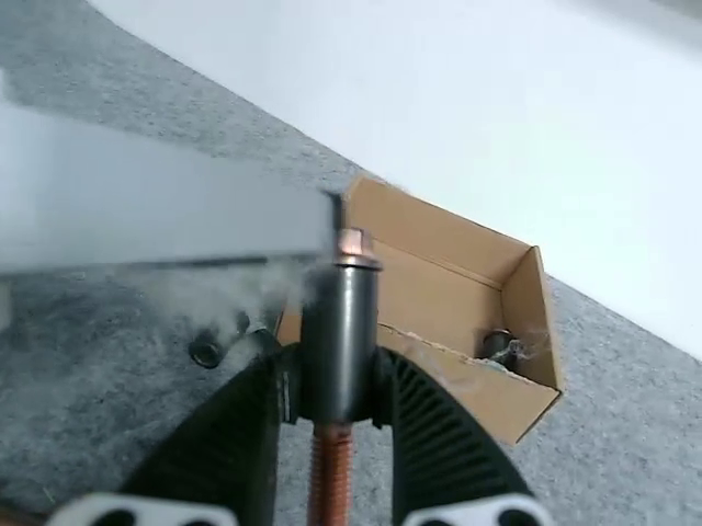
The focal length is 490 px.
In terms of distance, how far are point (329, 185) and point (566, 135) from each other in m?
0.207

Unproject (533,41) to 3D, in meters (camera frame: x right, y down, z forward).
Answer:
(0.136, -0.179, 0.399)

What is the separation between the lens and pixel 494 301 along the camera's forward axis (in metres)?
0.387

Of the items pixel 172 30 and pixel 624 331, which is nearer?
pixel 624 331

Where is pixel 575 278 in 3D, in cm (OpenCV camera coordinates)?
(19.3, 1.4, 45.4)

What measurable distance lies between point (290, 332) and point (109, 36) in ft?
1.550

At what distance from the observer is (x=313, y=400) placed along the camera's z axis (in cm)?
11.2

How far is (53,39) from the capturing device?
1.634 feet

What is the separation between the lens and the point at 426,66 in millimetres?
445

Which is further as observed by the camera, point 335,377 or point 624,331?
point 624,331

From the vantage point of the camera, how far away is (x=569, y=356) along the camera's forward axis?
1.203 feet

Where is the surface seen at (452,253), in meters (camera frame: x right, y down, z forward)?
(0.071, -0.008, 0.394)

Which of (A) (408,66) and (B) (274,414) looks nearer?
(B) (274,414)

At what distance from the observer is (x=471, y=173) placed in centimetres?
46.2

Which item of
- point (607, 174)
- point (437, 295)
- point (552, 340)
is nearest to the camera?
point (552, 340)

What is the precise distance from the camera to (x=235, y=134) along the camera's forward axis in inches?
18.49

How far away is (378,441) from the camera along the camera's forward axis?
0.252 meters

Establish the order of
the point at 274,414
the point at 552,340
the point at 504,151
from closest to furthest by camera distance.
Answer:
the point at 274,414 < the point at 552,340 < the point at 504,151

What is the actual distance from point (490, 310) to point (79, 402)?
273 millimetres

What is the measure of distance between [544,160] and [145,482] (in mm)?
419

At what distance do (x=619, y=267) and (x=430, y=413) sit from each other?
39.6cm

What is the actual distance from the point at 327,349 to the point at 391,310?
0.229 m

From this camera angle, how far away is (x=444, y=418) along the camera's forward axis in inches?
3.77
